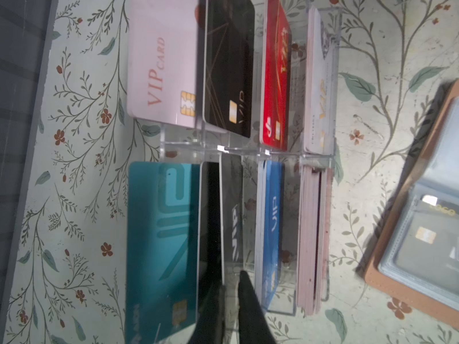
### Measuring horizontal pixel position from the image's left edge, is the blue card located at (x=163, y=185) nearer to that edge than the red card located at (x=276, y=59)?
Yes.

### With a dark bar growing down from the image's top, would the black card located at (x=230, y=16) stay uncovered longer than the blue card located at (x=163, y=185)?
No.

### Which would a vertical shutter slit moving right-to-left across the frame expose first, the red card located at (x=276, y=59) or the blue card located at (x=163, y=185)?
The red card.

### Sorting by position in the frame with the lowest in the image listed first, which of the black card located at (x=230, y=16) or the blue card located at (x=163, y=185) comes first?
The blue card.

